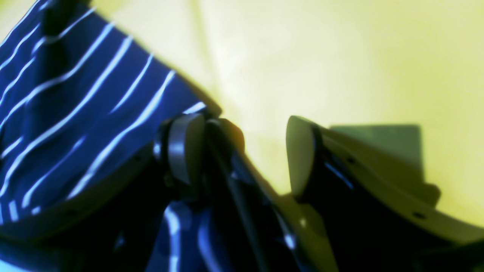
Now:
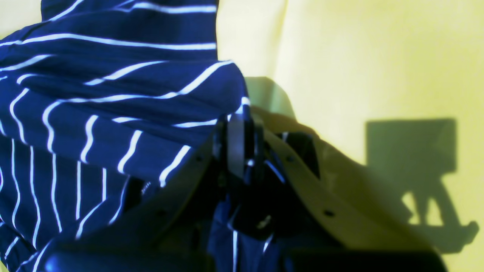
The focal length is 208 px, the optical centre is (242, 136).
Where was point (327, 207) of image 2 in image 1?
on the gripper
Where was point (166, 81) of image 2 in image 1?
hidden
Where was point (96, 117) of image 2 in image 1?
hidden
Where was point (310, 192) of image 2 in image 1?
on the gripper
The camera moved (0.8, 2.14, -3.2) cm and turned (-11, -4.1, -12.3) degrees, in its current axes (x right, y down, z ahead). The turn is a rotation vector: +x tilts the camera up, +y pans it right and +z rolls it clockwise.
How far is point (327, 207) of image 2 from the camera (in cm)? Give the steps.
Match in image 1: it moves with the camera, so can't triangulate
Estimated depth ~ 6.1 cm
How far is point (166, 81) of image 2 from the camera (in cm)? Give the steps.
Match in image 1: hidden, so can't triangulate
Estimated depth ~ 15.7 cm
